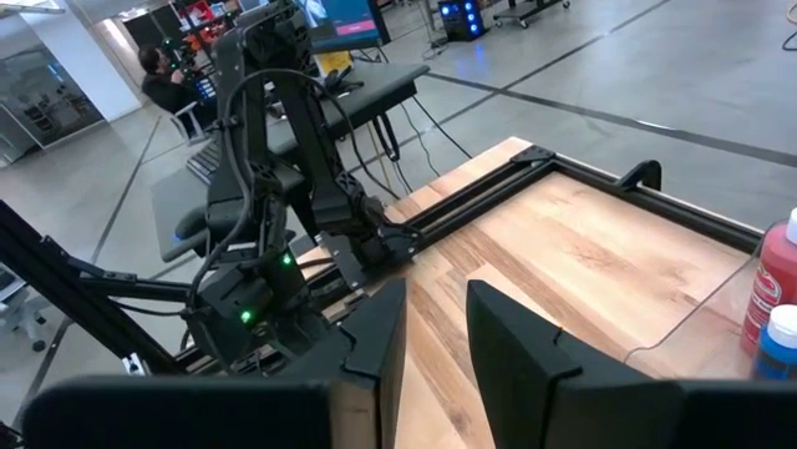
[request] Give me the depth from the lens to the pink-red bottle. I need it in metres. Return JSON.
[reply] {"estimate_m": 0.336}
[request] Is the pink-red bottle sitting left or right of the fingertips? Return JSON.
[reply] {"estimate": "right"}
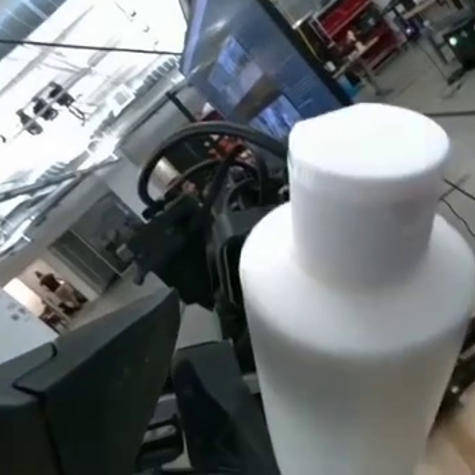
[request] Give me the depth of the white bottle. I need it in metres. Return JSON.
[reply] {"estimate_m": 0.073}
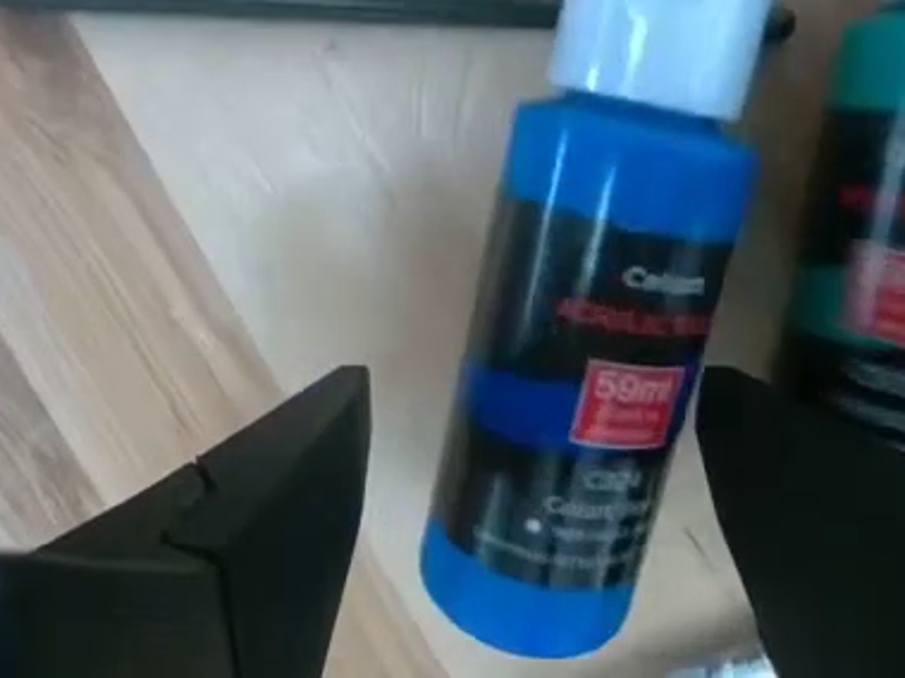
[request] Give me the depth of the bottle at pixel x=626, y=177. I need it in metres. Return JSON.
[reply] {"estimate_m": 0.092}
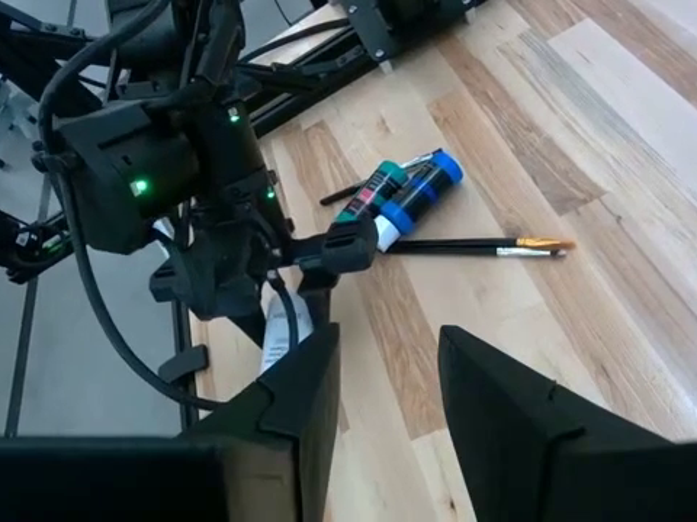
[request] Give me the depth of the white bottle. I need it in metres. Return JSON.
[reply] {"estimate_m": 0.387}
